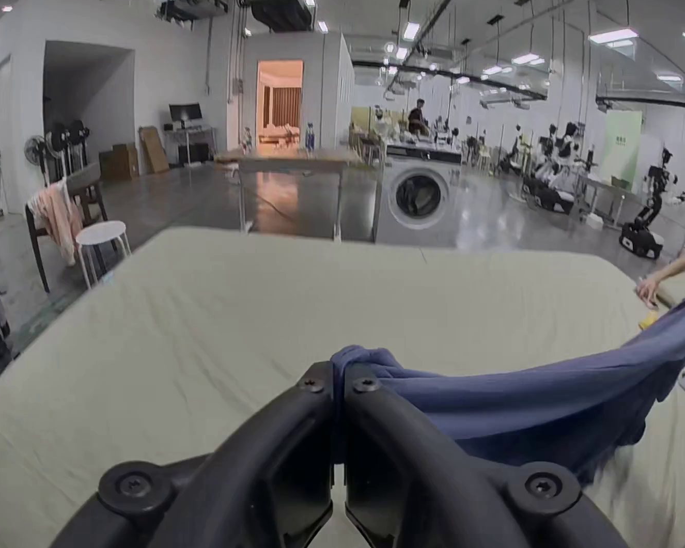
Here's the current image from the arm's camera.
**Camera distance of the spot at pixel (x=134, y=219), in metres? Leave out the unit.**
2.515

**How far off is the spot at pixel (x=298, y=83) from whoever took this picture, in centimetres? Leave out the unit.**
620.4

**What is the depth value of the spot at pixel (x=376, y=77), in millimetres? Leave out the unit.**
6822

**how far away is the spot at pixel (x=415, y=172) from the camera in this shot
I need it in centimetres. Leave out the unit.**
198.7

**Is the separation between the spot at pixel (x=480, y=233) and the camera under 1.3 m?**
no

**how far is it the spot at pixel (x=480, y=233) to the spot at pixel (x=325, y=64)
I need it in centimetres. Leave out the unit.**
532.8

